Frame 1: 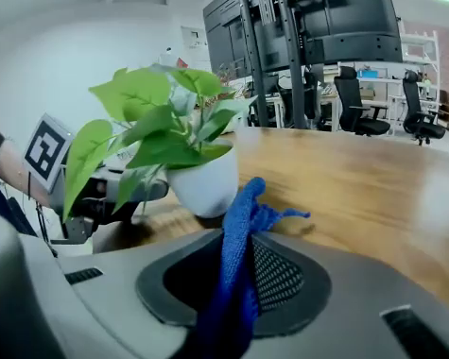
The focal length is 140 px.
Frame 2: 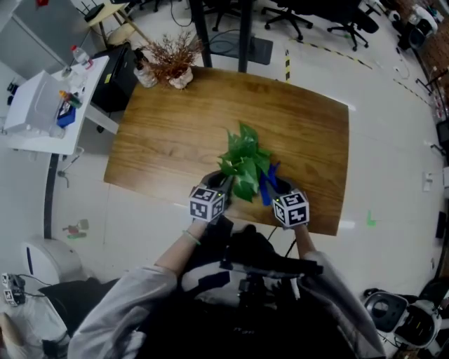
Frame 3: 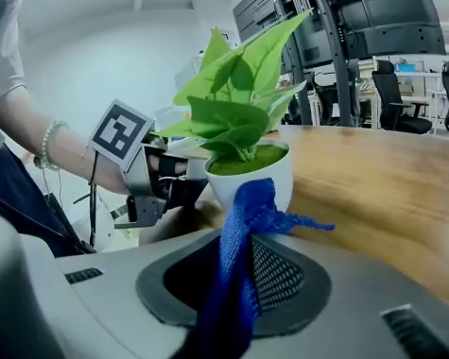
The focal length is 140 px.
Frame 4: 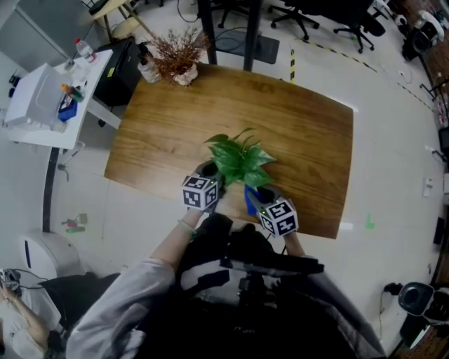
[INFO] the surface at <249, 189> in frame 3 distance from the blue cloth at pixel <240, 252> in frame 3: 0.048 metres.
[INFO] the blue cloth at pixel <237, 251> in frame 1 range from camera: 0.097 metres.
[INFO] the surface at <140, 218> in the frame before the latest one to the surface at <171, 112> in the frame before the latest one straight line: 1.085 metres.
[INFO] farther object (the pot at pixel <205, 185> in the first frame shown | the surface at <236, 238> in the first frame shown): The pot at pixel <205, 185> in the first frame shown.
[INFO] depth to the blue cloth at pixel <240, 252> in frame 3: 0.096 metres.
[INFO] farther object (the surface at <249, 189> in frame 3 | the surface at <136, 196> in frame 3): The surface at <136, 196> in frame 3.
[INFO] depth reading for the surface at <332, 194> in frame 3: 0.159 metres.
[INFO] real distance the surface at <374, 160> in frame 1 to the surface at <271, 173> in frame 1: 0.212 metres.
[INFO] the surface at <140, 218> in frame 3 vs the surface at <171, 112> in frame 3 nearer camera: The surface at <140, 218> in frame 3.
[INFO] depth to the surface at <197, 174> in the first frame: 0.154 metres.
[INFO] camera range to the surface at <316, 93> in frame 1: 1.152 metres.
